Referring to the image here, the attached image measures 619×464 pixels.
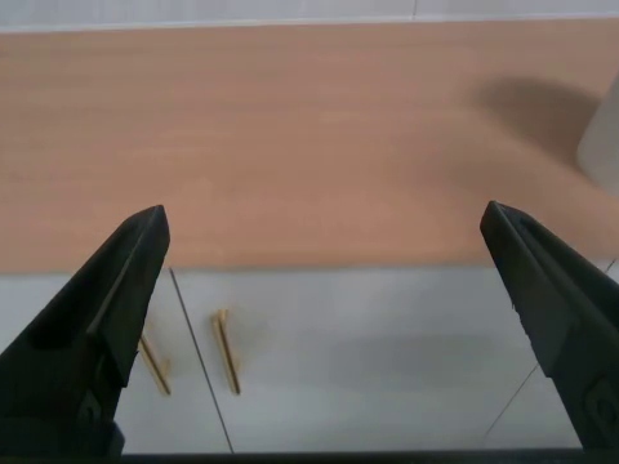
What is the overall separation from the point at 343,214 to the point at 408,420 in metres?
0.43

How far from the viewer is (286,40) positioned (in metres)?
0.73

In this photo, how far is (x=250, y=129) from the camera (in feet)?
1.61

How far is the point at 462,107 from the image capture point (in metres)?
0.55

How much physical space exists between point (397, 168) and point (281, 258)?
174mm

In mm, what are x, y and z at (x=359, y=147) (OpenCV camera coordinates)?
(54, -92, 463)

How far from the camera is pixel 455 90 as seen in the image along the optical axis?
1.920ft

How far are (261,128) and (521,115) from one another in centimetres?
32.7

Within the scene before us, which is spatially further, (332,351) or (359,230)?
(332,351)

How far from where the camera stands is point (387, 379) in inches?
21.04

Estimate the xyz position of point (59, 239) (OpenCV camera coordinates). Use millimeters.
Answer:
(-212, 6, 349)

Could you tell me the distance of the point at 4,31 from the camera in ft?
2.52

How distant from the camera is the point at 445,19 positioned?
81.3 cm

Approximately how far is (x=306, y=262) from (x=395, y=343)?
0.632 feet

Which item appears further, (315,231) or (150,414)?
(150,414)

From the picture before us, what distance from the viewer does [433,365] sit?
20.23 inches

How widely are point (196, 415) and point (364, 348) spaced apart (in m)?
0.28

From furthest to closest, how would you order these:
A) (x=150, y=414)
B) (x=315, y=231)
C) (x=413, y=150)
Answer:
1. (x=150, y=414)
2. (x=413, y=150)
3. (x=315, y=231)

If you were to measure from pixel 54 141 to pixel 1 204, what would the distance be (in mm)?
115

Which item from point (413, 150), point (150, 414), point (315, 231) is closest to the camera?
point (315, 231)

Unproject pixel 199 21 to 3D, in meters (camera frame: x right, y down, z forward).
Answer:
(-0.207, -0.397, 0.785)

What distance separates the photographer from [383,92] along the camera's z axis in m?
0.58

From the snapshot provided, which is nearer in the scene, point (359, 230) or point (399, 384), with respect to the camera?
point (359, 230)
